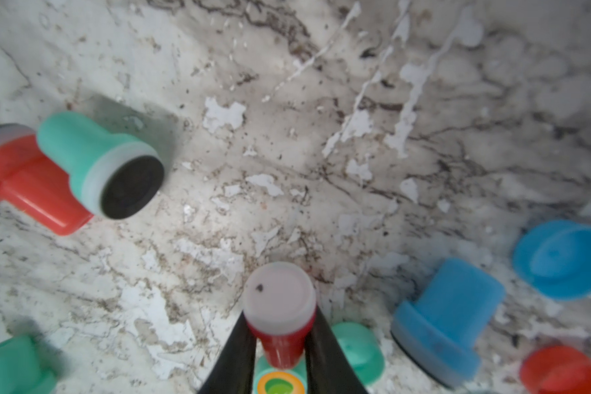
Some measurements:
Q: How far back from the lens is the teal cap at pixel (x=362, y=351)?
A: The teal cap at pixel (x=362, y=351) appears at a camera distance of 9.5 cm.
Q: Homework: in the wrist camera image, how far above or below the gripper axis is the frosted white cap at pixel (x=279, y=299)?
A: The up/down offset of the frosted white cap at pixel (x=279, y=299) from the tool axis, in the tool frame, is 2.4 cm up.
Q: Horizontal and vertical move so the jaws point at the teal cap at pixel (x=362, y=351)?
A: Lining the jaws up with the teal cap at pixel (x=362, y=351) requires a translation of 3.7 cm right and 1.0 cm down.
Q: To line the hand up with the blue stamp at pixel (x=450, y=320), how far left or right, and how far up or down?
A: The horizontal and vertical correction to target the blue stamp at pixel (x=450, y=320) is 5.8 cm right and 2.0 cm up.
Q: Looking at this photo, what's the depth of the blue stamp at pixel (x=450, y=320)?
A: The picture puts the blue stamp at pixel (x=450, y=320) at a depth of 7.4 cm.
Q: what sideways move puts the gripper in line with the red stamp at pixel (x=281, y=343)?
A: Laterally, the red stamp at pixel (x=281, y=343) lies away from the gripper tips by 0.2 cm right.
